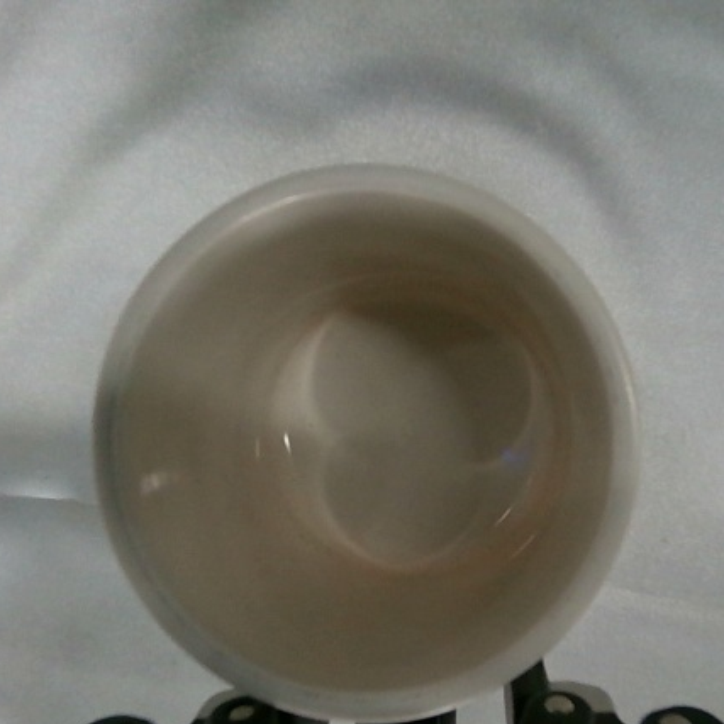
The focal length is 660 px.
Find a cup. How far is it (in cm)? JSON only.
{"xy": [367, 414], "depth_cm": 17.4}
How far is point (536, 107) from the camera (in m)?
0.18
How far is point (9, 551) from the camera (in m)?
0.19
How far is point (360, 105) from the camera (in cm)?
17.9
